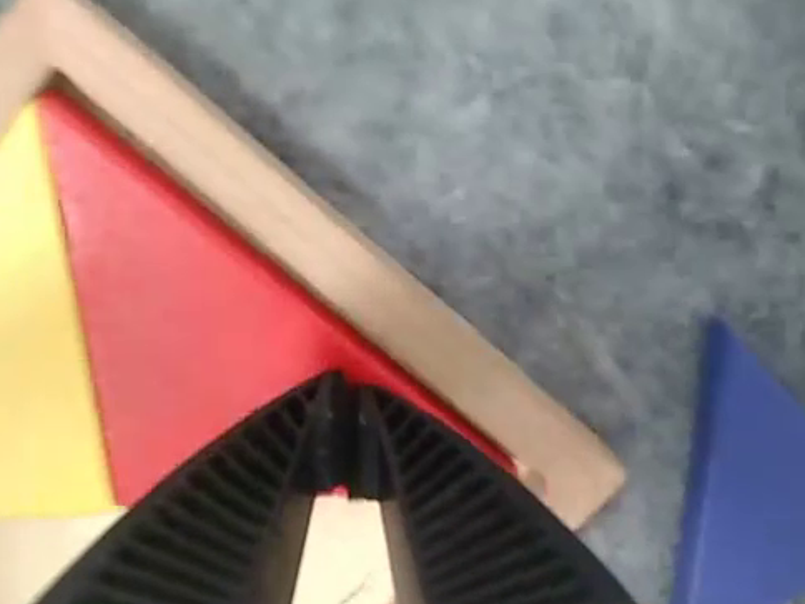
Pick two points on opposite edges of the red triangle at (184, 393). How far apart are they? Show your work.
True span ~ 4.6 cm
Edge pixels: (113, 480), (284, 272)
Span in the image = sqrt((284 - 113)**2 + (480 - 272)**2) = 269 px
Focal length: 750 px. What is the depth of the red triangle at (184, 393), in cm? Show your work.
Distance from the camera = focal length * true span / span in the image = 750 * 4.6 / 269 = 12.8 cm
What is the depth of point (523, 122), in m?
0.12
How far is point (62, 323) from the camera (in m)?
0.12
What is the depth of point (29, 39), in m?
0.11
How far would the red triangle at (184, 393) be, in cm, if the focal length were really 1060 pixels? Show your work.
Distance from the camera = focal length * true span / span in the image = 1060 * 4.6 / 269 = 18.1 cm
